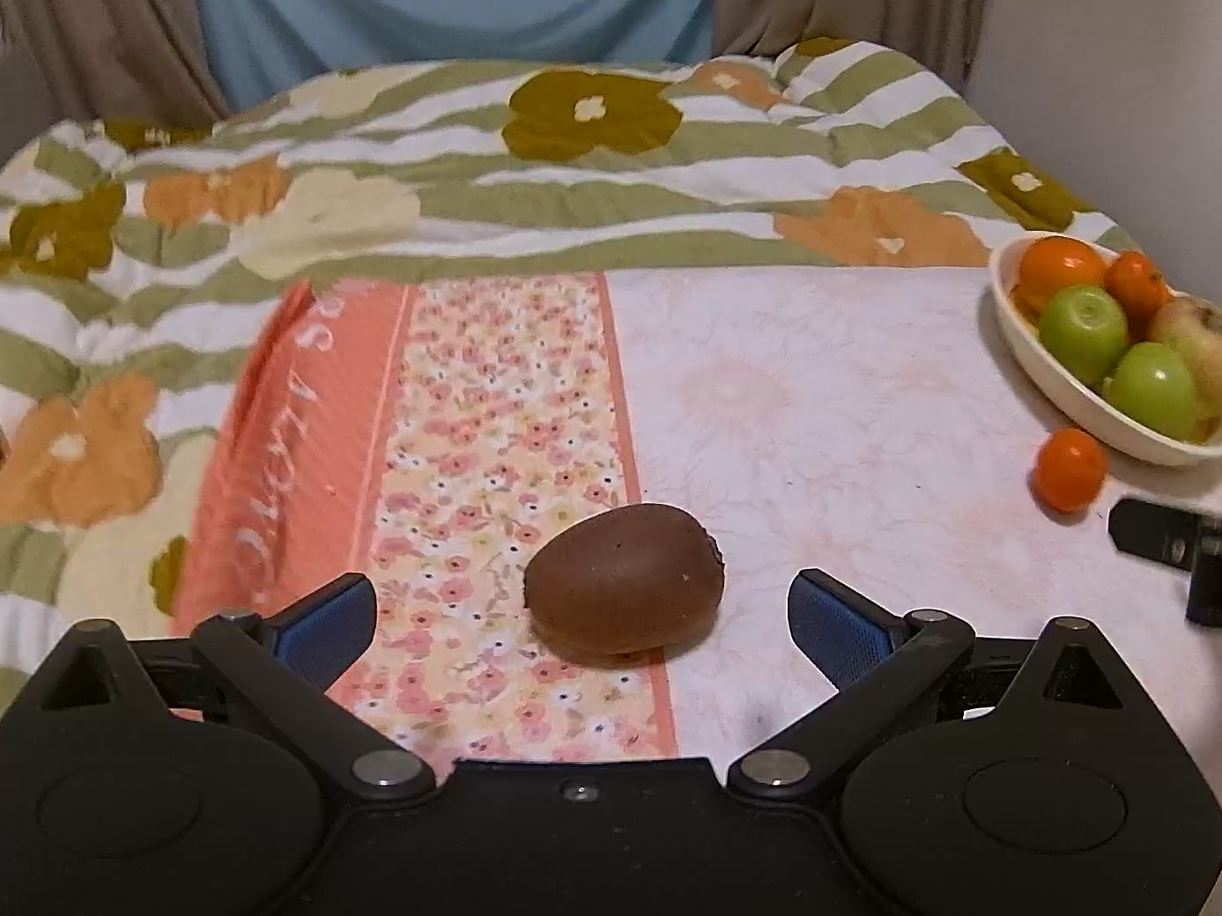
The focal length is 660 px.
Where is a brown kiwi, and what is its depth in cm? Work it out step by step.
Pixel: (624, 578)
Opposite edges: (528, 610), (724, 564)
Size in pixels = √((724 - 528)² + (610 - 564)²) = 201 px
True size ≈ 6.6 cm
Depth = focal length × true size / size in pixels = 660 × 6.6 / 201 = 21.7 cm
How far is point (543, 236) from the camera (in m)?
0.73
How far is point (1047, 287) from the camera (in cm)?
30.5
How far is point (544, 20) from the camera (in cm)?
125.8
